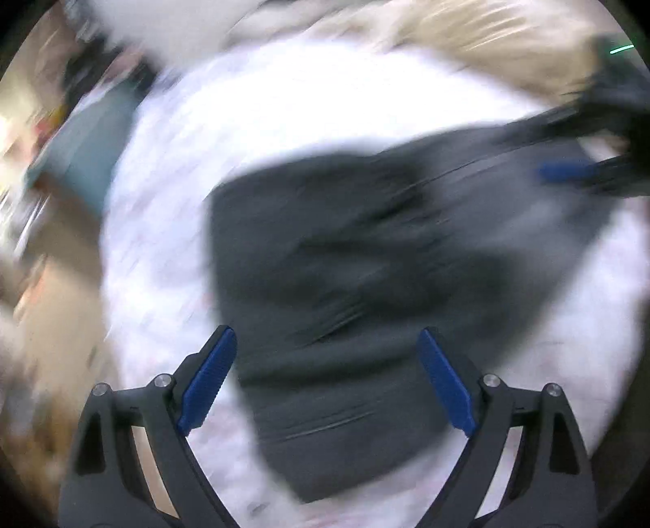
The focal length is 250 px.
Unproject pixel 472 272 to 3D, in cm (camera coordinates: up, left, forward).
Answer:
(-1.2, -14.6, 21.9)

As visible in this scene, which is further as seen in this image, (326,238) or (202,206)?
(202,206)

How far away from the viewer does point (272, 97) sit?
0.474 metres

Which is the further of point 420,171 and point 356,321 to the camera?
point 420,171

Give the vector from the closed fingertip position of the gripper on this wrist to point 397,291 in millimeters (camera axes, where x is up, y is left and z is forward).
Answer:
(11, -55, 54)

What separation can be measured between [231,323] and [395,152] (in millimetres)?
274

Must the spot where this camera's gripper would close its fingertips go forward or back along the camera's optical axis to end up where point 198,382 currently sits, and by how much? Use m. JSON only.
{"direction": "back", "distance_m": 0.060}

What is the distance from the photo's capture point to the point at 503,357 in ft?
0.583

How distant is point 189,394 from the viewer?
63 millimetres

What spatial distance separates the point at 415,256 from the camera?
0.644 feet

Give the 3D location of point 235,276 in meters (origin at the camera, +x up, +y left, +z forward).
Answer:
(-0.014, 0.077, 0.202)

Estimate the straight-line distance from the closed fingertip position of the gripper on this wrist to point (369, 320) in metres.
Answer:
0.060

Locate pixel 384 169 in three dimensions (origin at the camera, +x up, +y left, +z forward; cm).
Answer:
(9.1, -5.8, 23.5)

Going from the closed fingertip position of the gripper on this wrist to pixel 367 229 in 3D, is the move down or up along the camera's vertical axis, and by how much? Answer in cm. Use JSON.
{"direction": "up", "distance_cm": 6.0}

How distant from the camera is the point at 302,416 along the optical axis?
16.0 cm

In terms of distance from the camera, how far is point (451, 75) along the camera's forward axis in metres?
0.467

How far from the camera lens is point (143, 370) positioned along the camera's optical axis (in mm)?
203

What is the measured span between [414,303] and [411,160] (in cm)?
19.4

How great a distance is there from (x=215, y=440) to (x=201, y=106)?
28.48 inches

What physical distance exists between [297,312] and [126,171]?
0.496 metres

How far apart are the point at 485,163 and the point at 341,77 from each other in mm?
406

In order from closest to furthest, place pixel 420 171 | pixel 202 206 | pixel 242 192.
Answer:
pixel 242 192
pixel 420 171
pixel 202 206

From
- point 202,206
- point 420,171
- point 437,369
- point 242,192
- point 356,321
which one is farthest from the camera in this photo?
point 202,206

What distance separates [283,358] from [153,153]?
512mm

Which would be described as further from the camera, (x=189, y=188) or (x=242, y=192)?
(x=189, y=188)

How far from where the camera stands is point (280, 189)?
0.750ft

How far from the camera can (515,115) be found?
35.5cm
